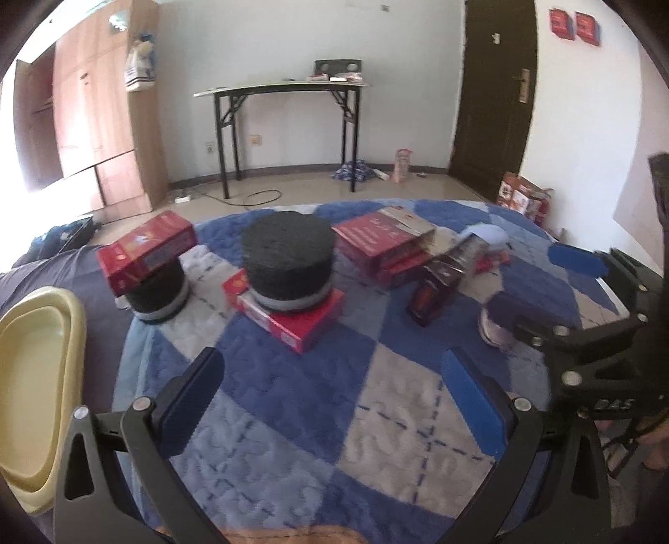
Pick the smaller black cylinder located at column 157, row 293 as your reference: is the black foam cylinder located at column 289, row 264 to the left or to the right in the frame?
Right.

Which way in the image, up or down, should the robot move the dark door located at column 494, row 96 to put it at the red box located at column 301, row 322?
Down.

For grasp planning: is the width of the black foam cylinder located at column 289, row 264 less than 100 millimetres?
Yes.

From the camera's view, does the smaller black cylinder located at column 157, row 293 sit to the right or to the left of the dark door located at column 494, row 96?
Left.

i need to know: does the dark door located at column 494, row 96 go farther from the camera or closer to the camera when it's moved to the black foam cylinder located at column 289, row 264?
Closer.

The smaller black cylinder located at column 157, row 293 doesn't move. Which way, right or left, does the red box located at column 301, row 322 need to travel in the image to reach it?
Left.

